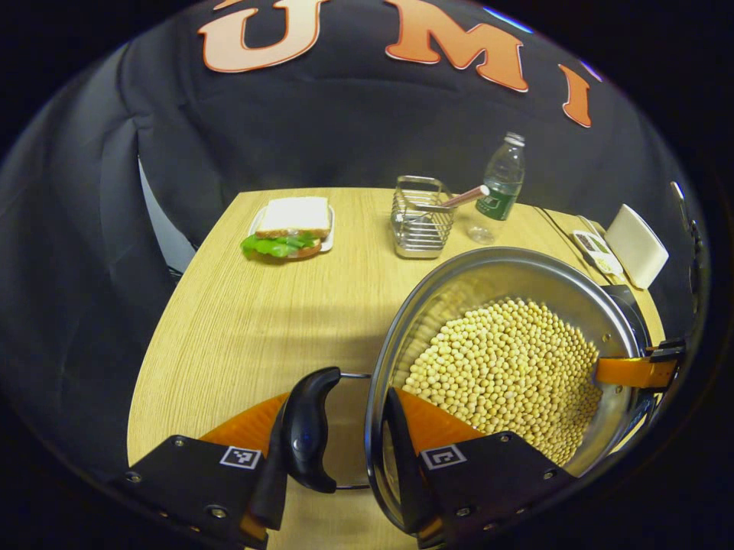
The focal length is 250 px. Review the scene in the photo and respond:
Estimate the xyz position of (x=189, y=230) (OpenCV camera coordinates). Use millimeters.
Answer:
(-452, -136, 500)

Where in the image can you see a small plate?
[329,244]

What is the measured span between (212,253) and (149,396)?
225mm

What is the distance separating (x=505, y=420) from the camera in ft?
0.448

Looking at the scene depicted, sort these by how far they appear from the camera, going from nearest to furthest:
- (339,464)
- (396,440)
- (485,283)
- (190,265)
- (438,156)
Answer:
(396,440) → (339,464) → (485,283) → (190,265) → (438,156)

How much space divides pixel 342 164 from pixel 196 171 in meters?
0.355

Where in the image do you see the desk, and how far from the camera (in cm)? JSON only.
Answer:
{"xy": [245, 321], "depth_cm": 21.2}

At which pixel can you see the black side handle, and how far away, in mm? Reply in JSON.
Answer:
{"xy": [306, 428], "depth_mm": 86}

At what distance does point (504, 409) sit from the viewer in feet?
0.465

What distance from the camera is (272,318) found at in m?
0.218

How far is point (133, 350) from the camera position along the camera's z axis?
1.089 feet

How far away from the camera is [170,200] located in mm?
415

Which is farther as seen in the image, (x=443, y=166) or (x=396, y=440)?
(x=443, y=166)

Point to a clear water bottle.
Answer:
[498,186]

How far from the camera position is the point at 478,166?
1.546ft

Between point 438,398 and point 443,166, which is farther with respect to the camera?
point 443,166

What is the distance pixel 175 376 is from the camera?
0.155 m

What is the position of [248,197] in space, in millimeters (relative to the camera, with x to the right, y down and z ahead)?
(-220, -171, 405)

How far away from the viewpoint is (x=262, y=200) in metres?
0.395

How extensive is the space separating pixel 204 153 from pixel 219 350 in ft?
1.736

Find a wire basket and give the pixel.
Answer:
(420, 218)

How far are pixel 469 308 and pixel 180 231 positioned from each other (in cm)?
64.7
